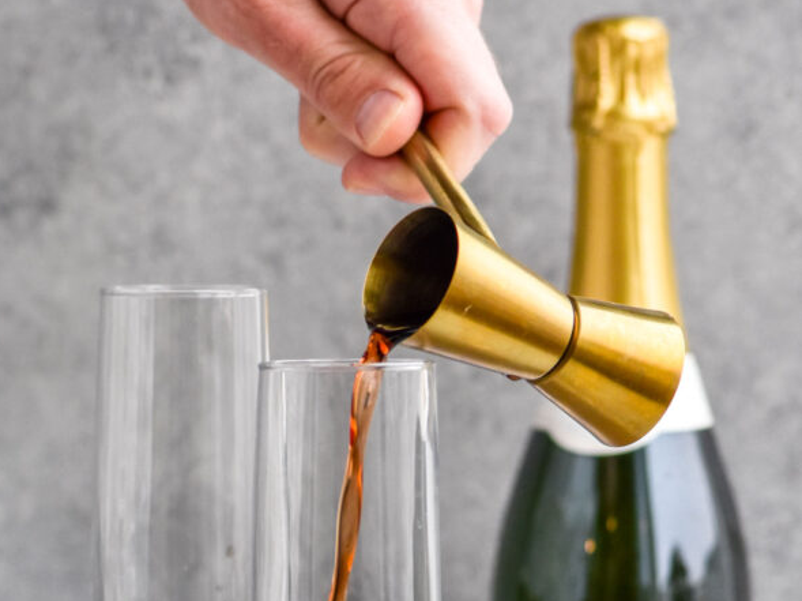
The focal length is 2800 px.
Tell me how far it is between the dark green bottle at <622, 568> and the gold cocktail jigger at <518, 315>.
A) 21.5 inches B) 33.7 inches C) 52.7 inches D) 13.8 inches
D
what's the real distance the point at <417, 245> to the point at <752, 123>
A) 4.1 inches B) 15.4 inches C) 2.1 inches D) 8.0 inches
B
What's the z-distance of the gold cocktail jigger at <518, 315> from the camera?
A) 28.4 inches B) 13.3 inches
A
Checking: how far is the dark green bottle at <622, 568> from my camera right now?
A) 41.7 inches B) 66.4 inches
A
